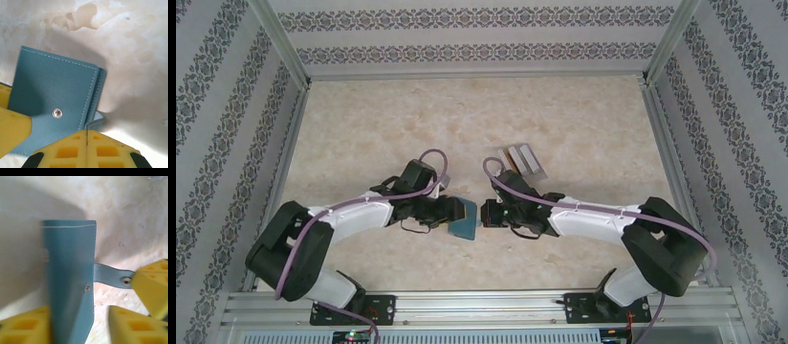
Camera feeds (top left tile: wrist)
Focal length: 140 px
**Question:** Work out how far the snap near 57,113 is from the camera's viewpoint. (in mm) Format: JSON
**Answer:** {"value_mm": 128}

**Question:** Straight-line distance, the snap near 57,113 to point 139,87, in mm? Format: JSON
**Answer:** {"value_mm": 77}

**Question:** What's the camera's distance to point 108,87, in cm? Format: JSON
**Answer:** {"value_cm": 13.0}

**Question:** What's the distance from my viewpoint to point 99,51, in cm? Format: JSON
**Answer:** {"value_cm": 13.5}

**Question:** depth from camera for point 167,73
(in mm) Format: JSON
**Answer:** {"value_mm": 104}

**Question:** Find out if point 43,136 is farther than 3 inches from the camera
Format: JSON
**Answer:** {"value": true}

